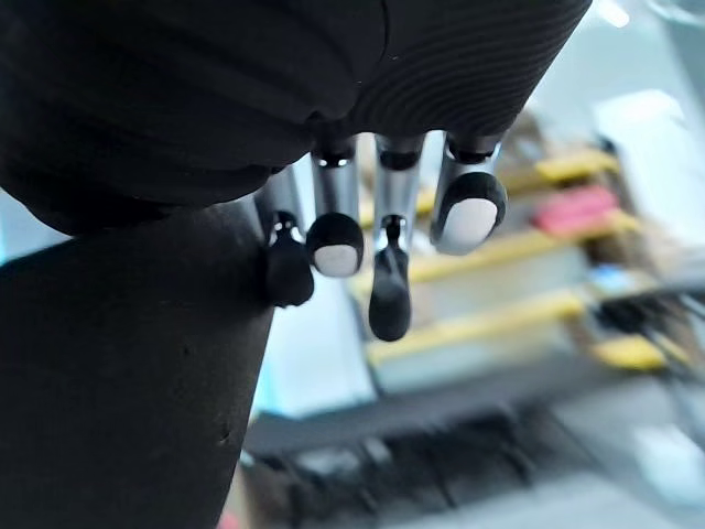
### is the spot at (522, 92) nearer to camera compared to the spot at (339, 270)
Yes.

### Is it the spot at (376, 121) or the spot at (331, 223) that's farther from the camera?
spot at (331, 223)

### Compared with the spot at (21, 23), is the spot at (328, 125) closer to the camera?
No.

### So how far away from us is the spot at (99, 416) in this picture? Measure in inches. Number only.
1.8

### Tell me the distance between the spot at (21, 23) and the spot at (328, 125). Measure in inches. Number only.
1.9

